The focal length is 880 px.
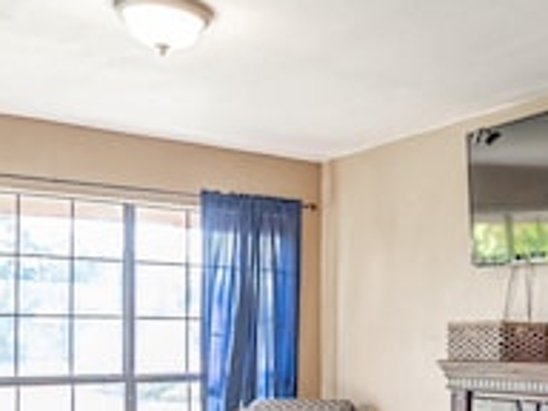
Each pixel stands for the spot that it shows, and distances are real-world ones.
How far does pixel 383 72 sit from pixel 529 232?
98 cm

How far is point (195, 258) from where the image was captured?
5.60m

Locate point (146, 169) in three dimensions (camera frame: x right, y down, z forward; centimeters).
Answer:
(-68, -18, 544)

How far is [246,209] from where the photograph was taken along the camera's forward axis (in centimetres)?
557

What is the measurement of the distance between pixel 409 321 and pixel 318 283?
962 mm

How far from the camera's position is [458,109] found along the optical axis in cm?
453

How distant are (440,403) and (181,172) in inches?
81.3

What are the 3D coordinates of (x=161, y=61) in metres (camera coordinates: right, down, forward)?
(-0.44, -0.60, 4.09)

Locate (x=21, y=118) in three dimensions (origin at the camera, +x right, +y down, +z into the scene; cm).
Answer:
(-126, -43, 517)

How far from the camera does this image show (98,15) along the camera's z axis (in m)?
3.58

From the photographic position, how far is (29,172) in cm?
517

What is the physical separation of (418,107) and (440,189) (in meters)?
0.53

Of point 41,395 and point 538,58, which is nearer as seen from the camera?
point 538,58

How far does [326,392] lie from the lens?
5.72m

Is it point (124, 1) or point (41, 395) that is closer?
point (124, 1)

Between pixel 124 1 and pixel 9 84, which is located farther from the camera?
pixel 9 84

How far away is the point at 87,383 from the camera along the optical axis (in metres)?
5.29

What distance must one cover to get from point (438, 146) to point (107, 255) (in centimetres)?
201

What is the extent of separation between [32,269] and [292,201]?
154 centimetres

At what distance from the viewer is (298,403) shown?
5.17m

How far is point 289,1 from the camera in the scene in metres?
3.25
